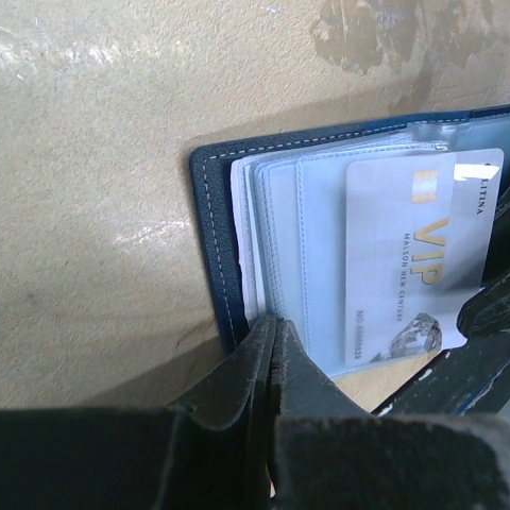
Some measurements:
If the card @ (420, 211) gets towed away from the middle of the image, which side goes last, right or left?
Left.
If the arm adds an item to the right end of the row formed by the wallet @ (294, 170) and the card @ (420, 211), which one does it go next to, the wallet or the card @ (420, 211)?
The card.
